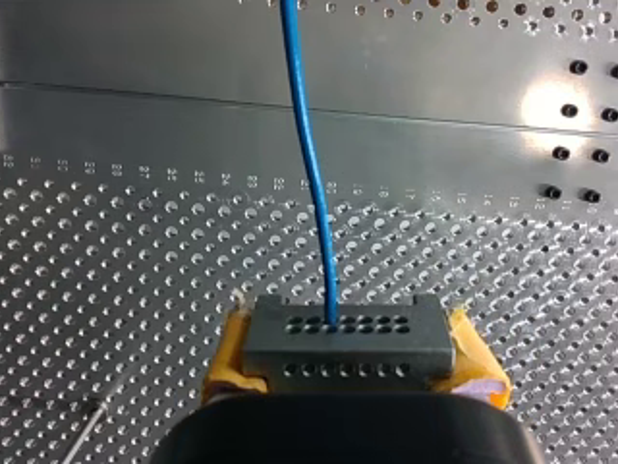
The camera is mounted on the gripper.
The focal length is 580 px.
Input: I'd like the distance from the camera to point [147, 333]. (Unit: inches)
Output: 18.8 in
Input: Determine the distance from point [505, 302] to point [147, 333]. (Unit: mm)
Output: 290 mm
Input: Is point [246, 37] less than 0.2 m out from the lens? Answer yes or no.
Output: No
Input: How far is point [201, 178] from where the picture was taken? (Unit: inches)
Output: 17.4 in
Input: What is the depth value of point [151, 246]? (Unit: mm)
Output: 458 mm
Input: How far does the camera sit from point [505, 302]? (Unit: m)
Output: 0.460 m
